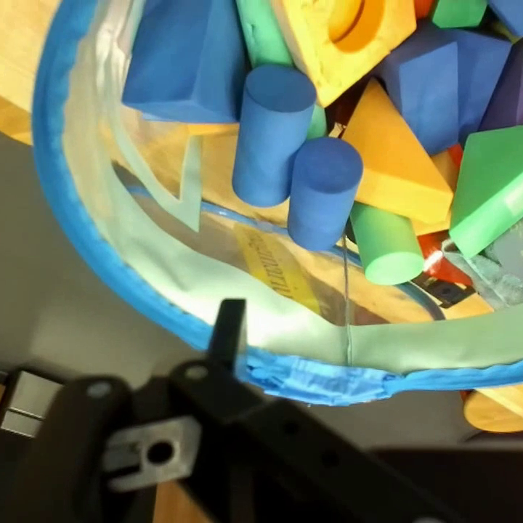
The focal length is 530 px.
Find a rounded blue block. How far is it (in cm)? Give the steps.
Location: (329, 164)
Endpoints: (292, 184), (352, 203)
Size in the image = sqrt((352 - 292)**2 + (203 - 184)**2) = 63 px
Physical size ~ 3.5 cm
Depth = focal length * physical size / size in the image = 530 * 3.5 / 63 = 29.4 cm
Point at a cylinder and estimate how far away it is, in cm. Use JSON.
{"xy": [277, 104], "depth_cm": 27.2}
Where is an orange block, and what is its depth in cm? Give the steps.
Location: (403, 184)
Endpoints: (351, 118), (424, 222)
Size in the image = sqrt((424 - 351)**2 + (222 - 118)**2) = 127 px
Physical size ~ 7.8 cm
Depth = focal length * physical size / size in the image = 530 * 7.8 / 127 = 32.6 cm
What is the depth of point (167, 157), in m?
0.29
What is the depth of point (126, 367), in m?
2.43
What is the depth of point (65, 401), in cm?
10.2
